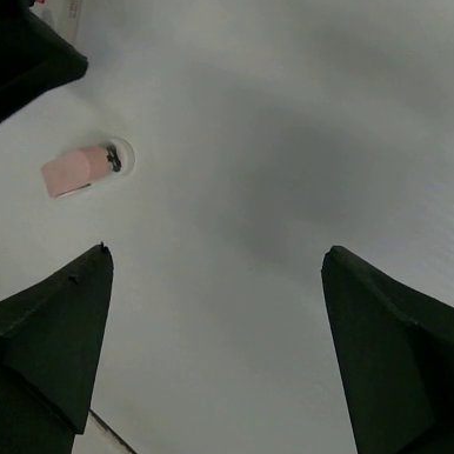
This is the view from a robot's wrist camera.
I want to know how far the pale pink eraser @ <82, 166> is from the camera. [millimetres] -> 289 mm from the camera.
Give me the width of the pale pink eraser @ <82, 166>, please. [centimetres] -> Maybe 2.3 cm.
